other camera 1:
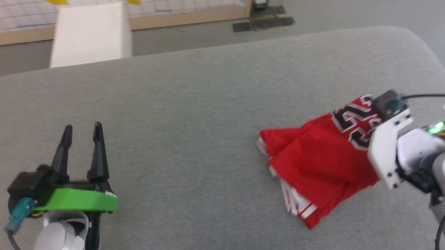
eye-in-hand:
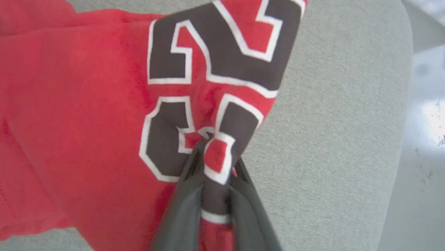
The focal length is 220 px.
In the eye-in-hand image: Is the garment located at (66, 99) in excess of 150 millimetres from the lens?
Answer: No
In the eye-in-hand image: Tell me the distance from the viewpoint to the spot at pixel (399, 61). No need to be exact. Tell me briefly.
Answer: The depth is 331 millimetres.
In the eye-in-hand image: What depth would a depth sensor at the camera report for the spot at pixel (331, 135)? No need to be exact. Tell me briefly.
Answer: 259 millimetres or so.
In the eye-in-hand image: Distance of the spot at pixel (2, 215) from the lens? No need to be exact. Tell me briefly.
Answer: The spot at pixel (2, 215) sits about 122 millimetres away.
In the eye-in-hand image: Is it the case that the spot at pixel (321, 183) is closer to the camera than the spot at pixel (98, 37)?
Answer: No
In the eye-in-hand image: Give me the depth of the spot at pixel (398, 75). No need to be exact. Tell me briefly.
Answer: It's about 327 millimetres away.
